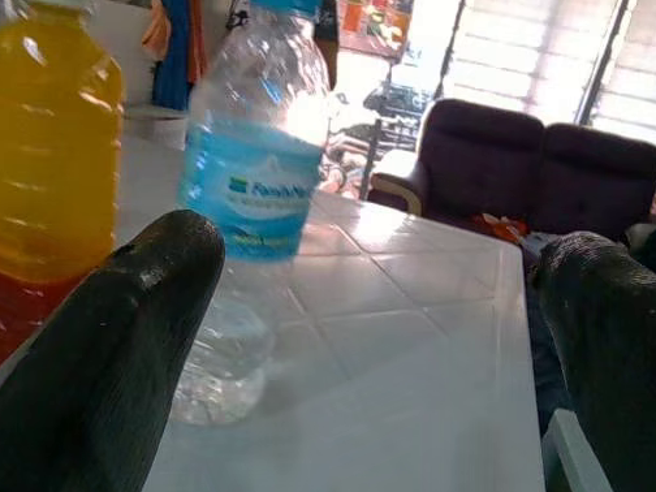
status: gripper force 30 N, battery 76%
Query: Distance of the point at x=43, y=247 from the lens? [inches]
Result: Estimated at 8.9 inches.
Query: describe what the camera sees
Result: Two black gripper fingers frame a white tiled surface with a clear labelled bottle and a bottle of orange and red liquid, with a dark sofa and bright windows behind.
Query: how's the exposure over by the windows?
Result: Overexposed, very bright
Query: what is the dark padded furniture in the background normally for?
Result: Sitting on
Query: Can you tell how far the point at x=361, y=340 is from the camera? [inches]
Result: I'd estimate 15.5 inches.
Query: Quick check: how far is the point at x=231, y=401 from the blue-capped bottle at x=245, y=195? [inches]
Result: approx 4.2 inches
Query: Guess how far the blue-capped bottle at x=245, y=195 is from the lens. [inches]
Result: About 8.3 inches.
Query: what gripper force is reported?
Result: 30 N
